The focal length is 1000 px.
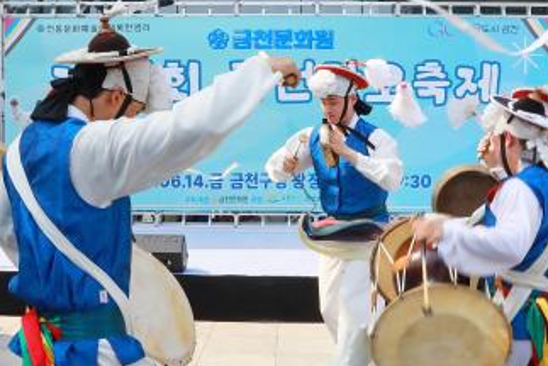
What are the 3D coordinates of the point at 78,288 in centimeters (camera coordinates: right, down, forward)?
(-50, 27, 252)

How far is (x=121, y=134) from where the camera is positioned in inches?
92.4

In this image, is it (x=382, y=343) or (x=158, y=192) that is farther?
(x=158, y=192)

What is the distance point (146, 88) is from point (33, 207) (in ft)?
1.52

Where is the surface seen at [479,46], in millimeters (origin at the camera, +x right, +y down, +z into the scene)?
(2256, -1500, 11157)

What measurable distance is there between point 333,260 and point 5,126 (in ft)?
20.7

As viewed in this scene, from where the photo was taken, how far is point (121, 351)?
2552 mm

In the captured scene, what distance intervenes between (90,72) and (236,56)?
8.60 metres

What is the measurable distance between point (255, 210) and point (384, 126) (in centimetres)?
172

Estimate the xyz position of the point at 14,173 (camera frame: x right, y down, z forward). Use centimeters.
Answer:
(-67, -2, 256)

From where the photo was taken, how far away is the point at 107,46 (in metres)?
2.62

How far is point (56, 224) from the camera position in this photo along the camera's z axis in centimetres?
248

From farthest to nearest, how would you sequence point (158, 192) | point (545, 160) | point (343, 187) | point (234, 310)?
point (158, 192) > point (234, 310) > point (343, 187) > point (545, 160)

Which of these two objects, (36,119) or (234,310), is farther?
(234,310)

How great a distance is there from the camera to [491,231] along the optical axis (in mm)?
3377

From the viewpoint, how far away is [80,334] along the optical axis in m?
2.55

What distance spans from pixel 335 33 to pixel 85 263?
29.3 ft

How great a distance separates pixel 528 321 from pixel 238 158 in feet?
24.8

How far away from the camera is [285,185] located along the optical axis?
1132 cm

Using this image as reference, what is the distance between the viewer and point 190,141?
7.45 feet

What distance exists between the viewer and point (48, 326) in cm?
260

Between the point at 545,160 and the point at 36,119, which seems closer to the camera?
the point at 36,119

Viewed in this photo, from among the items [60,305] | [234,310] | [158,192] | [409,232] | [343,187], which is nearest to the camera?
[60,305]
